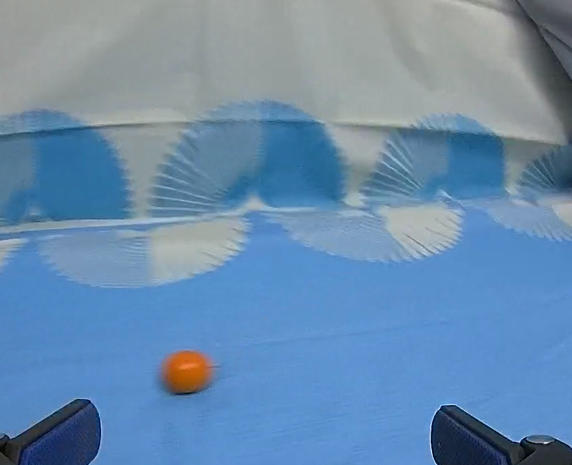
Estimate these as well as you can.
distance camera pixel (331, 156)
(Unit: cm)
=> 69.6cm.
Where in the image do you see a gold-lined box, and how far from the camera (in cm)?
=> No gold-lined box visible.
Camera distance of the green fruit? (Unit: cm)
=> No green fruit in this image.
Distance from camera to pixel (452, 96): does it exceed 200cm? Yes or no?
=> No.
